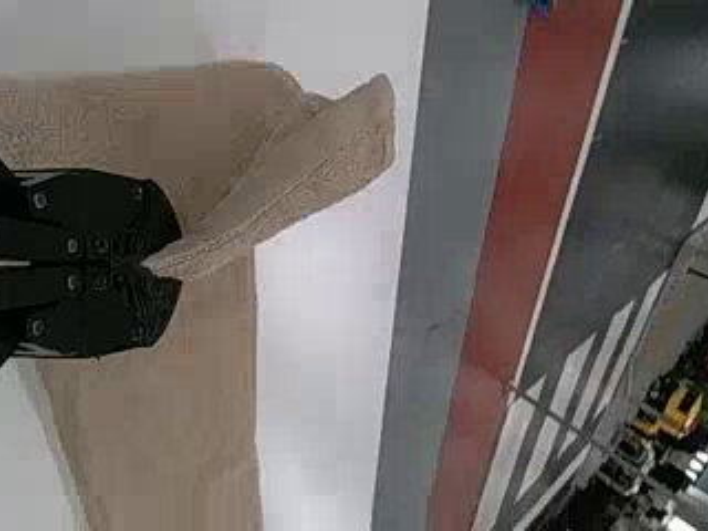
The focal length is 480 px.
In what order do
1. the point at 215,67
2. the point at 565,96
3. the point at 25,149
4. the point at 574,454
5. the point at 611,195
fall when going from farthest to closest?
the point at 574,454
the point at 611,195
the point at 565,96
the point at 215,67
the point at 25,149

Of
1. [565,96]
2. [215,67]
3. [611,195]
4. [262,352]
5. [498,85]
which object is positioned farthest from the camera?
[611,195]

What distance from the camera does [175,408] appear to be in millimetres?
411

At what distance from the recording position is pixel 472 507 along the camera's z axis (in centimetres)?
420.3

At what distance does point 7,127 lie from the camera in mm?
258

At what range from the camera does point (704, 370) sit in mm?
8760

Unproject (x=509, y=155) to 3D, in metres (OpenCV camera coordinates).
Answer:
(0.723, -0.509, 2.232)

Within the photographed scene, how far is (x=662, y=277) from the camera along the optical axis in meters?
5.664

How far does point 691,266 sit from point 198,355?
7429 millimetres

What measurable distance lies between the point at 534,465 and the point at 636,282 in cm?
216.7

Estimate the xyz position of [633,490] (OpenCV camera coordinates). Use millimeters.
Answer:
(4603, 3699, 7907)

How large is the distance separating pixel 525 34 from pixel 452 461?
274.1 cm

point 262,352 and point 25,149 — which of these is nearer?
point 25,149

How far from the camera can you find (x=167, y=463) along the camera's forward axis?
42.8 cm

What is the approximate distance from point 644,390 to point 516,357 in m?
5.922

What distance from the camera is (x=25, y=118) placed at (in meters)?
0.262

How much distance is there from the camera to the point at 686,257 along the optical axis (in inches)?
237.07

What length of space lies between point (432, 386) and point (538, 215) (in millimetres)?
1126

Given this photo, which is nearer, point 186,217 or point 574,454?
point 186,217

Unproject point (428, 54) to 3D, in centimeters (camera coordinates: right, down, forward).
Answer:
(25.0, -71.6, 161.8)

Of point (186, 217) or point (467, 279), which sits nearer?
point (186, 217)

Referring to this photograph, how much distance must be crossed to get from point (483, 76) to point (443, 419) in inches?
79.82

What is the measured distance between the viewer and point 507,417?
12.472ft
